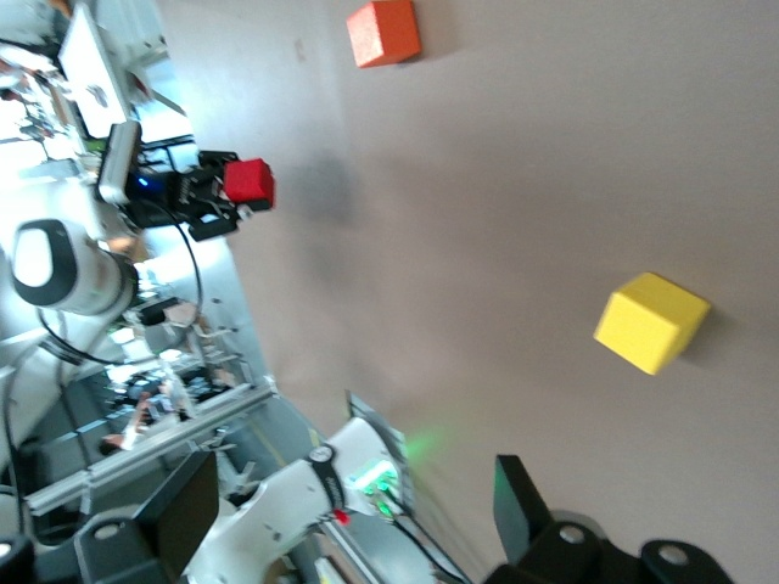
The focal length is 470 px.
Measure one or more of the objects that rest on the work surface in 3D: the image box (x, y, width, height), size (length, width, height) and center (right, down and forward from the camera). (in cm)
yellow cube: [594, 273, 117, 102], [5.3, 4.3, 5.6], [19.6, 2.0, 34.2] cm

